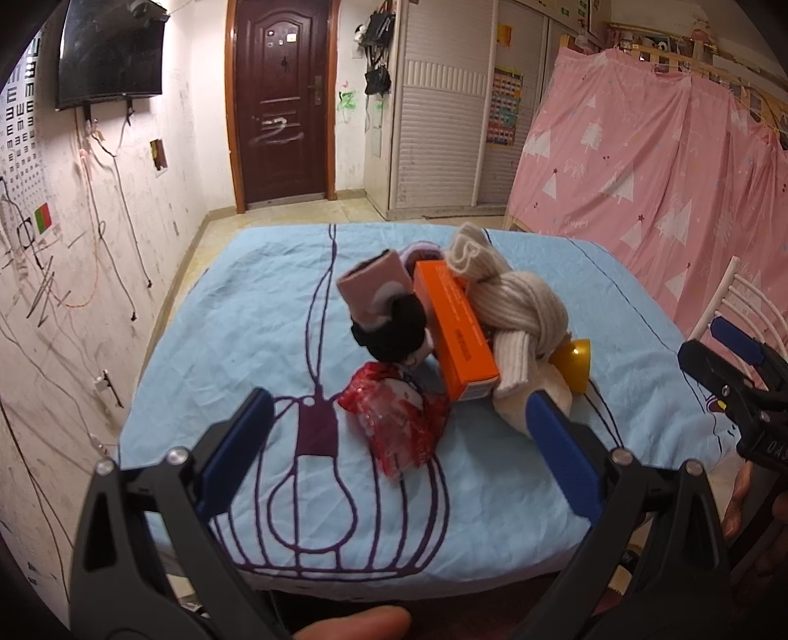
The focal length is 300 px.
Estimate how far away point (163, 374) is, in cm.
18.1
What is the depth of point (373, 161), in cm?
223.3
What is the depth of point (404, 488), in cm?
14.5
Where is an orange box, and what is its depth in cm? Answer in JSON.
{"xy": [469, 369], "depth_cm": 15.1}
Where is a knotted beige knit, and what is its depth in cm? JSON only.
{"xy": [515, 303], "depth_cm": 17.1}
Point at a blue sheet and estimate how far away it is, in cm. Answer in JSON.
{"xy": [315, 523], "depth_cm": 12.4}
